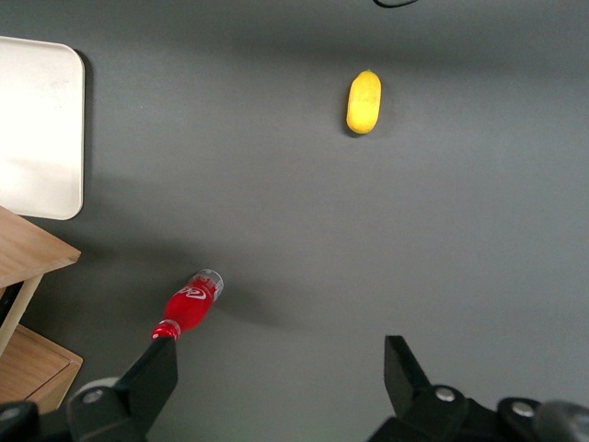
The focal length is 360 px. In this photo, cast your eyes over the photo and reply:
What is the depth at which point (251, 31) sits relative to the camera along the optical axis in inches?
20.80

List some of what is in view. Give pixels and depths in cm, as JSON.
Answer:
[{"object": "small red bottle", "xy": [191, 304], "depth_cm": 47.5}, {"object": "cream tray", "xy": [37, 129], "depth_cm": 55.6}]

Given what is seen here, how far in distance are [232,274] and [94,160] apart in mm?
288

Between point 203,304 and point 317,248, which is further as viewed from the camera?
point 317,248

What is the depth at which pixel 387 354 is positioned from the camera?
0.136 meters

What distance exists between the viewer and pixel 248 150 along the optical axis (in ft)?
1.832

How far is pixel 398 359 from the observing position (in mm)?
118

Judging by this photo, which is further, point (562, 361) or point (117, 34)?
point (562, 361)

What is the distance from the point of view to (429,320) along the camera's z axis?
1.982 ft

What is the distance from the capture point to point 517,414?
0.286 ft

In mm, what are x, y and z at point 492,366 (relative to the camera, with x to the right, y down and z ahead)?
(341, 255, 618)

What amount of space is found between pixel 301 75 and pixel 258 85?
0.221ft

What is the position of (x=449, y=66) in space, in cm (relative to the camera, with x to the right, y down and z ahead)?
(22.9, -23.5, 53.5)

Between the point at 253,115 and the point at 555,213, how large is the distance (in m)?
0.511

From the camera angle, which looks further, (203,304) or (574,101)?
(574,101)

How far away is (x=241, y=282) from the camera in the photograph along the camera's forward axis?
1.953 ft

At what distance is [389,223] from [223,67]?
0.356 m

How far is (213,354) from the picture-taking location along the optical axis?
619 millimetres
